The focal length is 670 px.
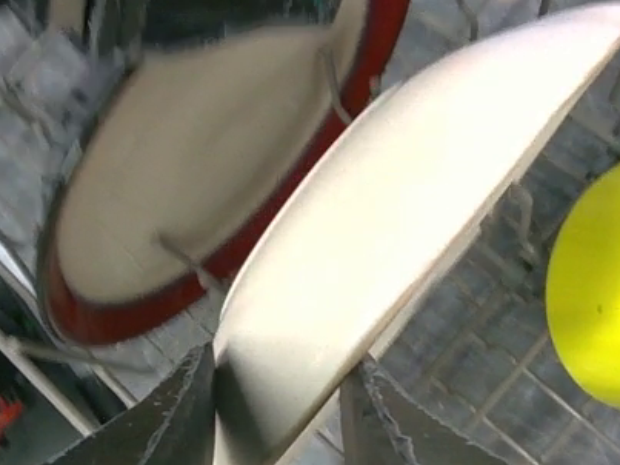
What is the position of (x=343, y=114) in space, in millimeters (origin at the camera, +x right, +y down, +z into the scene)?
(16, -57, 331)

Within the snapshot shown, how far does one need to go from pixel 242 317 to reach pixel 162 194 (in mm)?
128

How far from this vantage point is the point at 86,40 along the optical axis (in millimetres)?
132

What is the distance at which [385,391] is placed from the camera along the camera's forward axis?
0.112m

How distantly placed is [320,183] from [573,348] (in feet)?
0.573

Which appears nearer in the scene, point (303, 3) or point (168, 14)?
point (168, 14)

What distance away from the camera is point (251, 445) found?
128mm

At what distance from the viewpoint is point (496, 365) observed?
1.163 ft

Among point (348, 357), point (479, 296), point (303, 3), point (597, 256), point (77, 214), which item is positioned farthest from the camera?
point (479, 296)

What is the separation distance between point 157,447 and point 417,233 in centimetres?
5.6

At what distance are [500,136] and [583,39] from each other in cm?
2.3

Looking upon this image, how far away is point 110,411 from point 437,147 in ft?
1.059

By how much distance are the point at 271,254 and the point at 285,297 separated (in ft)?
0.044

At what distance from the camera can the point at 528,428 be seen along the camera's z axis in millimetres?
345

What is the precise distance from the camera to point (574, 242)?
268mm

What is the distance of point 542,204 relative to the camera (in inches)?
14.78

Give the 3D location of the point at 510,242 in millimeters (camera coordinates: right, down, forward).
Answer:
(110, 6, 372)

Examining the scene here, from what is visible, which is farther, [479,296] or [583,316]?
[479,296]

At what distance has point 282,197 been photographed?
0.346 m

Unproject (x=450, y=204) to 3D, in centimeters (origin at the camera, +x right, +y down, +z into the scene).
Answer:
(2.3, -0.5, 11.3)

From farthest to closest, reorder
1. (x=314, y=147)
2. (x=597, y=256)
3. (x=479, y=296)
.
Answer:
(x=479, y=296)
(x=314, y=147)
(x=597, y=256)

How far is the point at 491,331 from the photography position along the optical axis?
359mm

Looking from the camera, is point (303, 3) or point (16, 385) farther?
point (16, 385)
